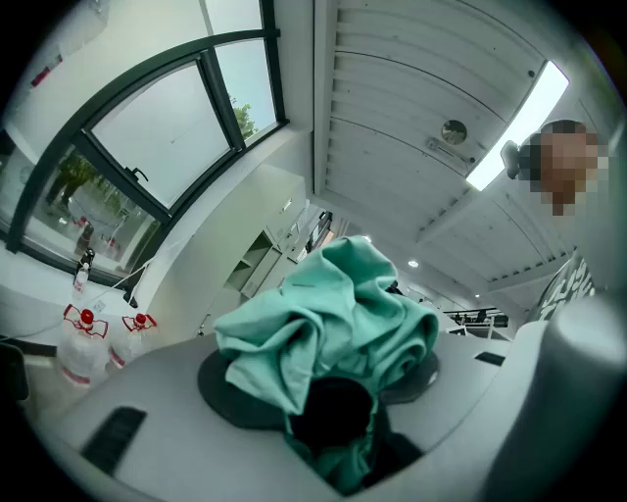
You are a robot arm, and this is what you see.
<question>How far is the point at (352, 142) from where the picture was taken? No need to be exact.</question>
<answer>157cm</answer>
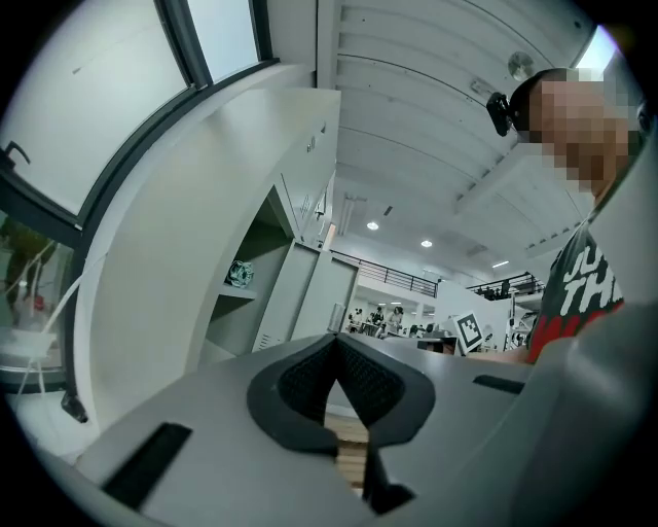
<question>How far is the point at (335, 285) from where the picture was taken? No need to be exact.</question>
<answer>53cm</answer>
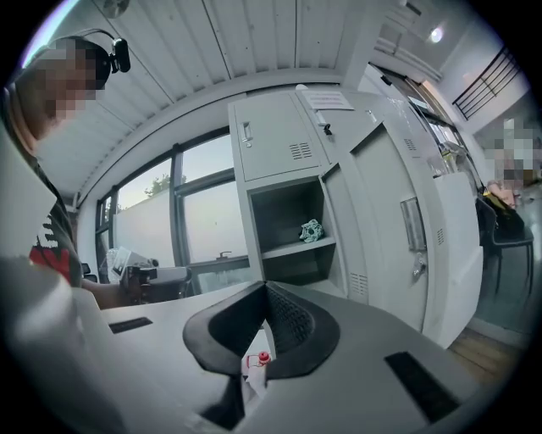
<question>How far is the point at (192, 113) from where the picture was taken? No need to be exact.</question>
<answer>108cm</answer>
